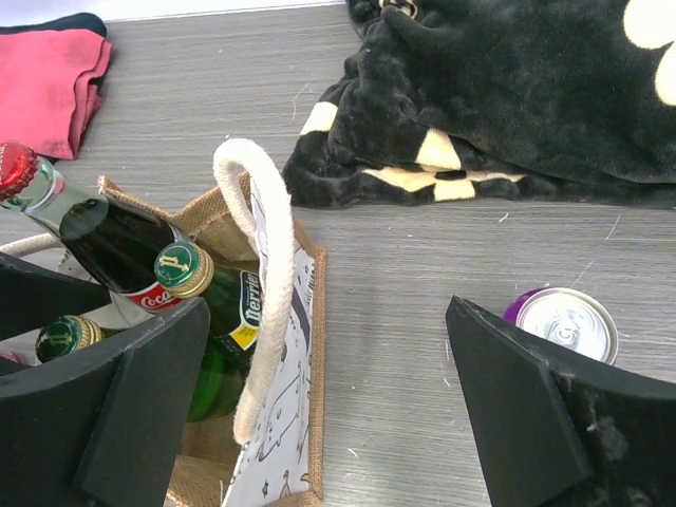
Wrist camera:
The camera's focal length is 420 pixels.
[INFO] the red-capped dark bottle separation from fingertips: 14.3 cm.
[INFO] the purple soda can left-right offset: Right 13.5 cm.
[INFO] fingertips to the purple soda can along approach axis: 4.5 cm.
